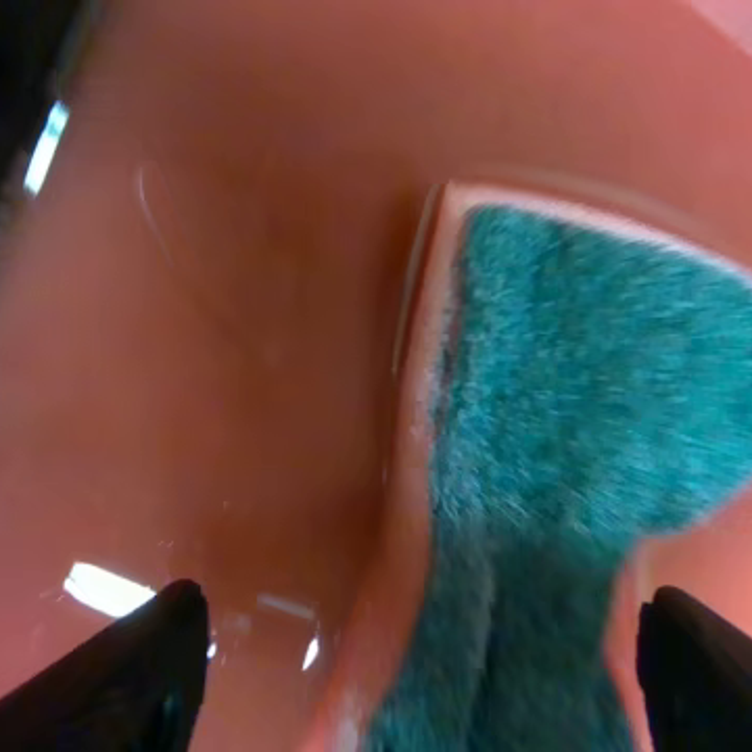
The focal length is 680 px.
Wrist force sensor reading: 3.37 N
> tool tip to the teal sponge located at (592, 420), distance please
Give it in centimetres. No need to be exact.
4
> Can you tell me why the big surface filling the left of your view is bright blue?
It isn't blue; it's reddish-brown
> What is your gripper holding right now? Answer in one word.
Nothing
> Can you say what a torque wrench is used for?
It tightens bolts or nuts to a set torque.
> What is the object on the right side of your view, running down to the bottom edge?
A fuzzy teal pad, possibly a sponge
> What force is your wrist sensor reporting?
3.37 N
